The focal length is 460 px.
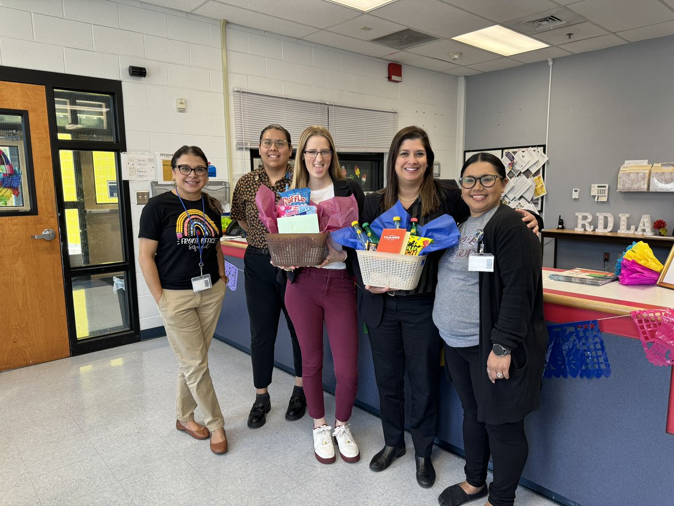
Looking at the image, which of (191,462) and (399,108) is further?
(399,108)

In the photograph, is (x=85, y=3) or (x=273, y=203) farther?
(x=85, y=3)

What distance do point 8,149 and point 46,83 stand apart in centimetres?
56

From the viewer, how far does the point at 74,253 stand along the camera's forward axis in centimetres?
365

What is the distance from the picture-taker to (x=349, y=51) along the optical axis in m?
5.22

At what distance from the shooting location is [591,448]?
1.69m

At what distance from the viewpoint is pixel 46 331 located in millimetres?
3500

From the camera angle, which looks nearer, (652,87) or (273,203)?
(273,203)

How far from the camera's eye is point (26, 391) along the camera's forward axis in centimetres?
298

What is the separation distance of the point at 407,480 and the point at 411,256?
1.06 meters

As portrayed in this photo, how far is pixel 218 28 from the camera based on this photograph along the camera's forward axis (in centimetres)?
418

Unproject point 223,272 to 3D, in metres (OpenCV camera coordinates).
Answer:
(-0.58, 0.10, 2.35)

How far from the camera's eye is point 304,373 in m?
2.22

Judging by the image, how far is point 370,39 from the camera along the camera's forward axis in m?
4.77

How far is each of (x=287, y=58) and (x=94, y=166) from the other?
7.21ft

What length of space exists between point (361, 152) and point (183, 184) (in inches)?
147

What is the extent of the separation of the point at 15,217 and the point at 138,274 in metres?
0.98

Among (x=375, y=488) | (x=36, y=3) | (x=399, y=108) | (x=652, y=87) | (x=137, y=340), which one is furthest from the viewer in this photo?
(x=399, y=108)

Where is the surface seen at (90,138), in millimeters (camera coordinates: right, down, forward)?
(-1940, -905, 3611)

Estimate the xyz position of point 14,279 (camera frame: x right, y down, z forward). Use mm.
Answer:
(-2344, 194, 3336)

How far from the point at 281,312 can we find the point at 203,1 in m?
2.59

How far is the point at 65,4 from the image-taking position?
3.37 metres

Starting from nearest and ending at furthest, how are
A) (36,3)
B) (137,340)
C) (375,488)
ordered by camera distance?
1. (375,488)
2. (36,3)
3. (137,340)
